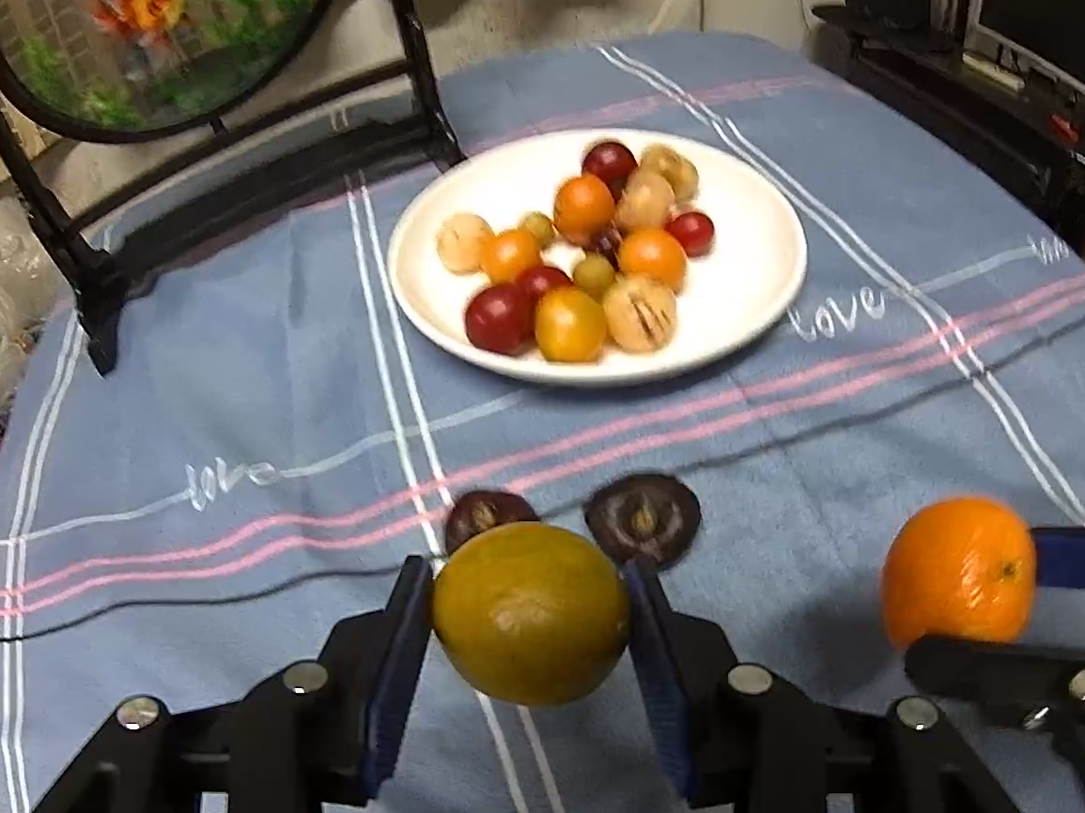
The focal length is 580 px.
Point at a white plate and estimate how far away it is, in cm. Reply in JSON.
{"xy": [741, 285], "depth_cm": 32.2}
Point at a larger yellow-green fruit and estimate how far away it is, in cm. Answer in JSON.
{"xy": [527, 607], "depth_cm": 10.0}
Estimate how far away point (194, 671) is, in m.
0.228
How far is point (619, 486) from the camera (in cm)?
24.4
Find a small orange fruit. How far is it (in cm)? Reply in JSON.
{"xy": [960, 565], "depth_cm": 10.3}
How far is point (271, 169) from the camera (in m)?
0.421
